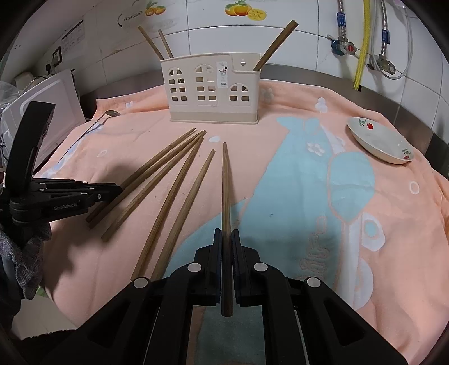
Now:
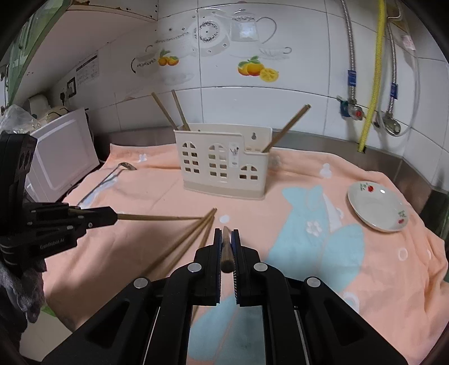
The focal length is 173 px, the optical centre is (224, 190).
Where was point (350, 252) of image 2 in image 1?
[360, 174]
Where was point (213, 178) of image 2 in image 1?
[202, 103]
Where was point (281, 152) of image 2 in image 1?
[273, 84]
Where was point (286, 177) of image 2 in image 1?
[280, 109]
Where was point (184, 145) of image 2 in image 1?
[171, 72]
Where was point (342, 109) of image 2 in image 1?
[333, 48]
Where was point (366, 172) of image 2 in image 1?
[364, 110]
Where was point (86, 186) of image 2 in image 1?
[70, 139]
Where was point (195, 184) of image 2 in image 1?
[183, 114]
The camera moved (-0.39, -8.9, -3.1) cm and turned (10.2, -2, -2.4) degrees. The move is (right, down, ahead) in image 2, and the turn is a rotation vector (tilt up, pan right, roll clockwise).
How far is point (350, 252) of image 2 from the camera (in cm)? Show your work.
In image 1: (360, 174)
Lens distortion: too large to triangulate
Estimated depth ≈ 23.1 cm
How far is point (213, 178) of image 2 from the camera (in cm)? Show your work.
In image 1: (202, 103)
Lens distortion: too large to triangulate
Estimated depth ≈ 36.3 cm
